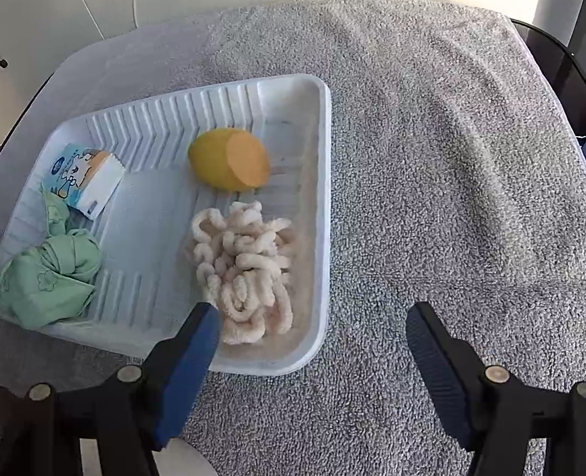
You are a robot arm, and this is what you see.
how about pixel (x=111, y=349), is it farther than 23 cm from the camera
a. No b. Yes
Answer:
a
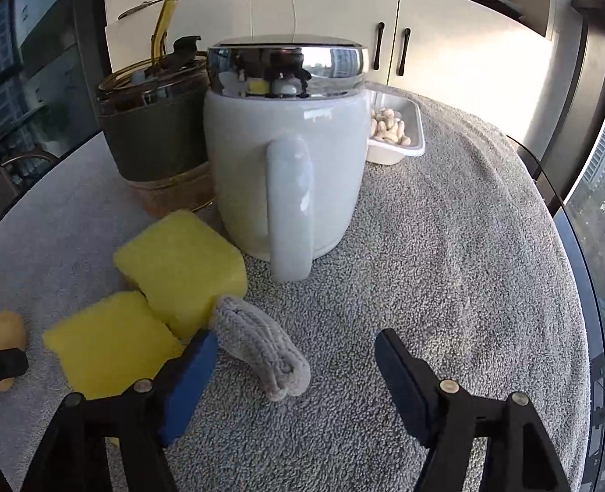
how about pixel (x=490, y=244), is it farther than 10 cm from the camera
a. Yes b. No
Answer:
a
